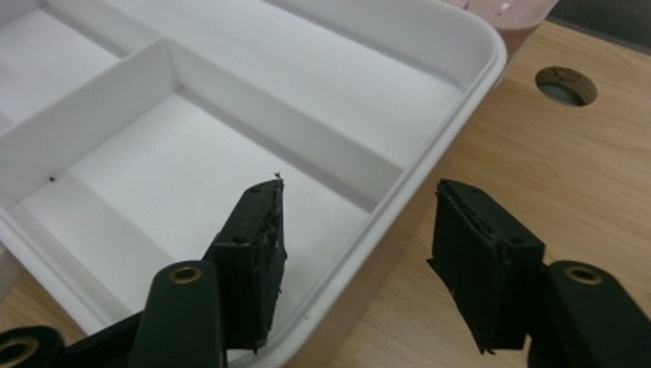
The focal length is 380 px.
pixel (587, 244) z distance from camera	230 mm
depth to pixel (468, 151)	273 mm
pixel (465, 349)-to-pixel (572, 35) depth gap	154 mm
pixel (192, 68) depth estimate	206 mm
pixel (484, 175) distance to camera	260 mm
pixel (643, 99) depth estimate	303 mm
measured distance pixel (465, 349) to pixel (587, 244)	108 mm
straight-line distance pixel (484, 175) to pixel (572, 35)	204 mm
